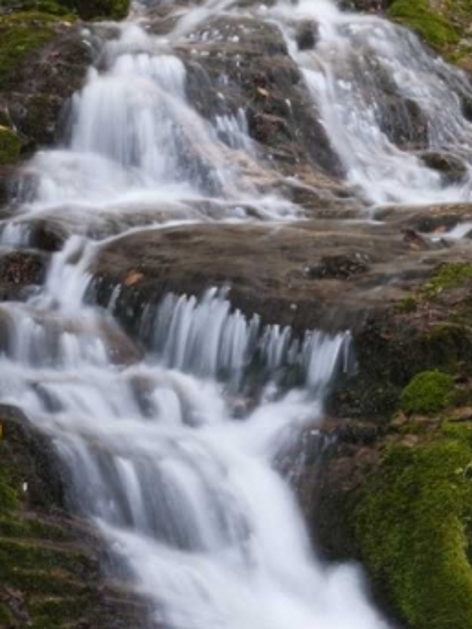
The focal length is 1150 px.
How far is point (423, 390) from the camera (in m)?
7.152
